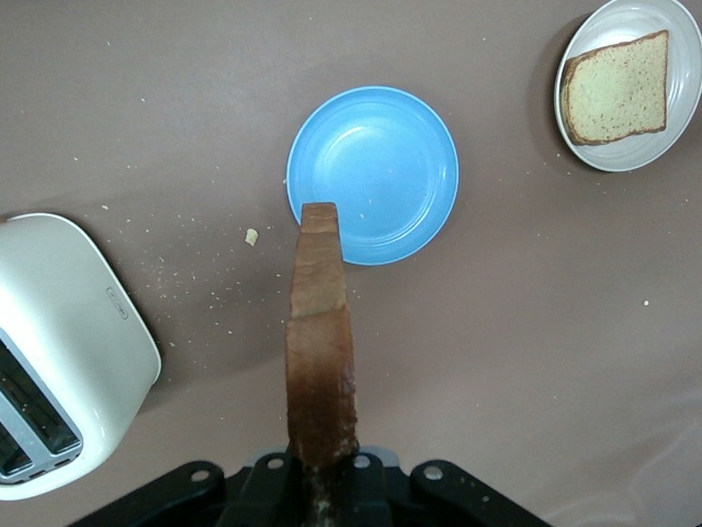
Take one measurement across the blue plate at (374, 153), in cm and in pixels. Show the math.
True size ≈ 19.7 cm
Edge pixels: (308, 119), (440, 227)
Size in the image = √((440 − 308)² + (227 − 119)²) = 171 px
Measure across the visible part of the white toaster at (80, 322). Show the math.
True size ≈ 23.7 cm
Edge pixels: (80, 230), (80, 475)
Size in the image = 475 − 230 = 245 px
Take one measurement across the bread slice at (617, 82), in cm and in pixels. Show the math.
True size ≈ 10.7 cm
Edge pixels: (609, 46), (629, 135)
Size in the image = √((629 − 609)² + (135 − 46)²) = 91 px
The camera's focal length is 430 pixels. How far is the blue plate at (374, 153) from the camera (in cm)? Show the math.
Distance = focal length × true size ÷ size in the image = 430 × 19.7 ÷ 171 = 49.5 cm
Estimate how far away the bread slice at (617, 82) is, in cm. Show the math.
Distance = focal length × true size ÷ size in the image = 430 × 10.7 ÷ 91 = 50.6 cm
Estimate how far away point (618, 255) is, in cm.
59.4
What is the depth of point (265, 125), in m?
0.46
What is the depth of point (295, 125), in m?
0.47
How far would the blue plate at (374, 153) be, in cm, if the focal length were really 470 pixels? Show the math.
Distance = focal length × true size ÷ size in the image = 470 × 19.7 ÷ 171 = 54.1 cm
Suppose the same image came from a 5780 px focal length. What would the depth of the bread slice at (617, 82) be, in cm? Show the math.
Distance = focal length × true size ÷ size in the image = 5780 × 10.7 ÷ 91 = 679.6 cm
